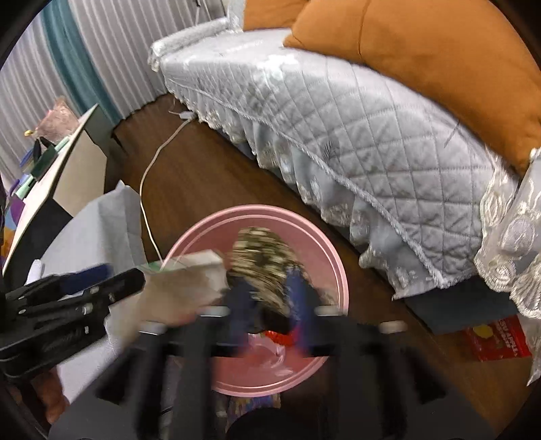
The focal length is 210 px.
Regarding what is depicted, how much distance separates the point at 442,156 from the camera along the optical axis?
144mm

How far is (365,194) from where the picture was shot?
0.917 feet

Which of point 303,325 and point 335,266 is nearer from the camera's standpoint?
point 303,325

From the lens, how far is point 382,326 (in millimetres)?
72

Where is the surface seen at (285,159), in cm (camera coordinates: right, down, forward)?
(3.3, -13.8, 44.1)

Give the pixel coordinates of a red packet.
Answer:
(497,338)

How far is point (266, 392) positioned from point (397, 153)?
293mm

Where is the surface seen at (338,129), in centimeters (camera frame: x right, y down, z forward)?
(9.1, -12.3, 24.6)

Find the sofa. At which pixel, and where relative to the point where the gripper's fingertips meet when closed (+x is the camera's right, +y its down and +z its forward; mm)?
[338,135], offset (91, -154, 122)

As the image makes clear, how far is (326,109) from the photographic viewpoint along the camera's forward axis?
0.243 meters

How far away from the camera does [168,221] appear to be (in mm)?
690

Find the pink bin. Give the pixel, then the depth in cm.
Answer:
(325, 250), 25.2 cm

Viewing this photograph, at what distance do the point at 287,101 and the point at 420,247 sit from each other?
296 mm

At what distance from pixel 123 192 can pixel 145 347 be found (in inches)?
19.04

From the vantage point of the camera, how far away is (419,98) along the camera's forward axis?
0.511 ft

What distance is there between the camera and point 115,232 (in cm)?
32.9

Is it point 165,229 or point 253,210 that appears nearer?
point 253,210

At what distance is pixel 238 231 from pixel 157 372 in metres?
0.273

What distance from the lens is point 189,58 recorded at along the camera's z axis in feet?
1.947

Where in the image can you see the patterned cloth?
(264, 261)
